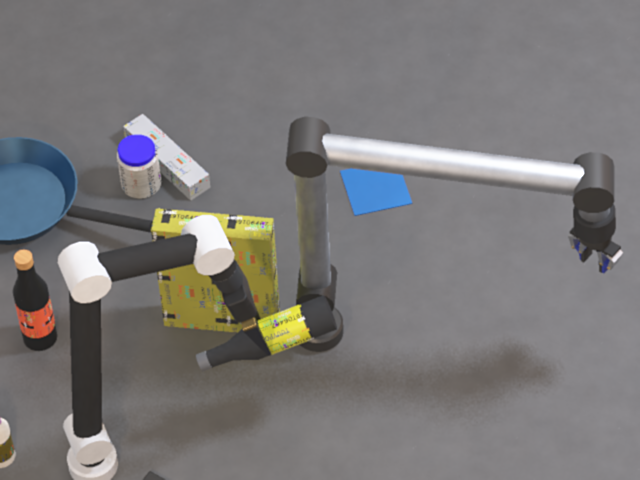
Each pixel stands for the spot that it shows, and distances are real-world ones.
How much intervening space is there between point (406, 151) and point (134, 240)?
736mm

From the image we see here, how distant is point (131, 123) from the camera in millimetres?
4266

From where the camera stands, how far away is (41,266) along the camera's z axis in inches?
162.14

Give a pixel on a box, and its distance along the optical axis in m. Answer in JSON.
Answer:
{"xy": [172, 159], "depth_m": 4.211}

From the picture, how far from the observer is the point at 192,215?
3831 millimetres

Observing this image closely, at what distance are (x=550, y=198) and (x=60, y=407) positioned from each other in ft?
3.17

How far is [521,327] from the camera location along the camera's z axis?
13.148ft

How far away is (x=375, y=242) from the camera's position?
13.551 feet

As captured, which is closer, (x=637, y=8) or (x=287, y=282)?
(x=287, y=282)

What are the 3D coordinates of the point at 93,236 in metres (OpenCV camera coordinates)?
(-0.408, -0.006, 4.157)

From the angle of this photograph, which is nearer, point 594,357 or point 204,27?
point 594,357

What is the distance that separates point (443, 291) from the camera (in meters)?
4.06

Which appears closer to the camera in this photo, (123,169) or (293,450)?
(293,450)

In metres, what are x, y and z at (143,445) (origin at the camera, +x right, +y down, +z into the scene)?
(-0.297, 0.346, 3.880)

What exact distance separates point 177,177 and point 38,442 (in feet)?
1.92

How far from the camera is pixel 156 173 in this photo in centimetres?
417.5

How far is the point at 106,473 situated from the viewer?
150.22 inches

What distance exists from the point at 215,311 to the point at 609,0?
1072mm
